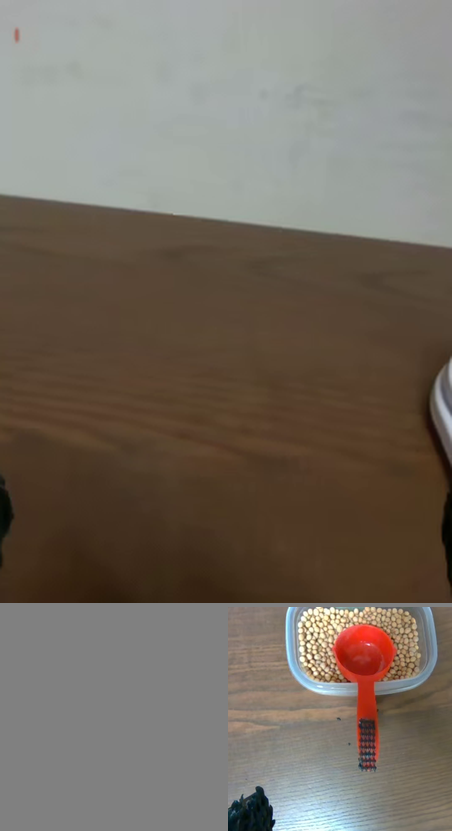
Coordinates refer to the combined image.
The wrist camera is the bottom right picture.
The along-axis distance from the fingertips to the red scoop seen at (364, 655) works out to 0.18 m.
